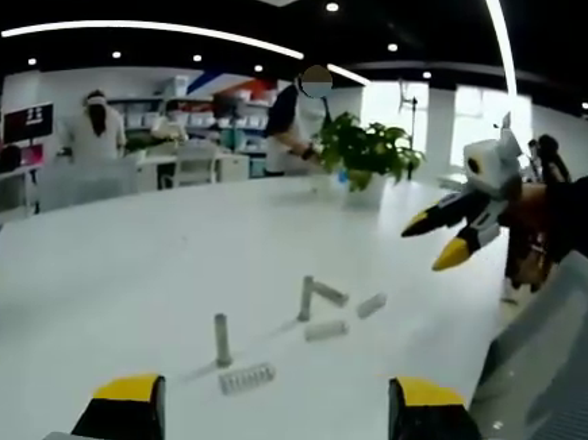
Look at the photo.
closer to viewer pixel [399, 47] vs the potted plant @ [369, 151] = The potted plant @ [369, 151]
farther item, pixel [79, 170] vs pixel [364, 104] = Pixel [364, 104]
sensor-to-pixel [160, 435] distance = 0.07 m
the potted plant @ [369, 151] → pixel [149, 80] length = 4.74 m
